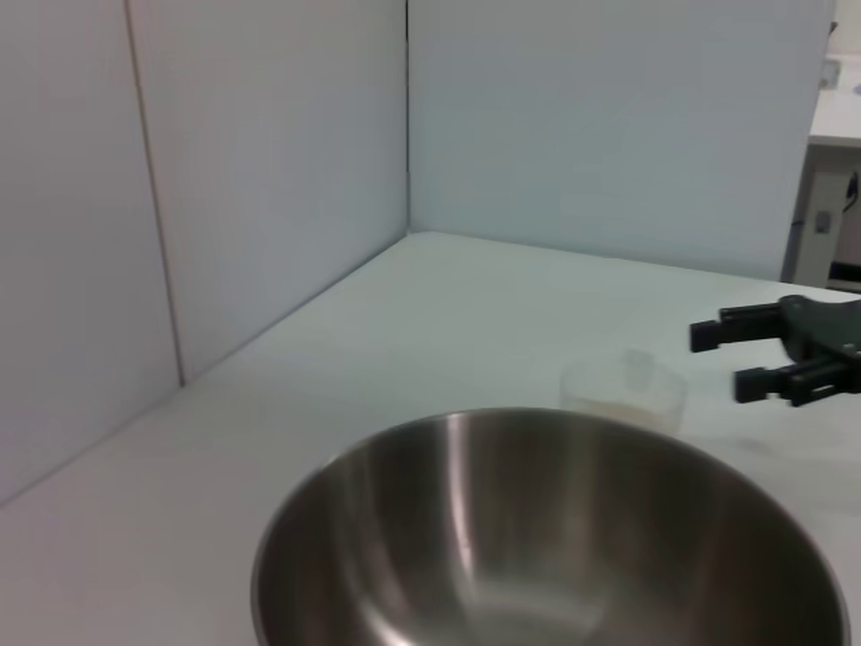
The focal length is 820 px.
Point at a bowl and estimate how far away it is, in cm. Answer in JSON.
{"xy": [494, 528], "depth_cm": 43.2}
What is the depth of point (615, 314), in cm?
73.8
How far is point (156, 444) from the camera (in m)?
0.553
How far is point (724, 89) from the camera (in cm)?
76.1
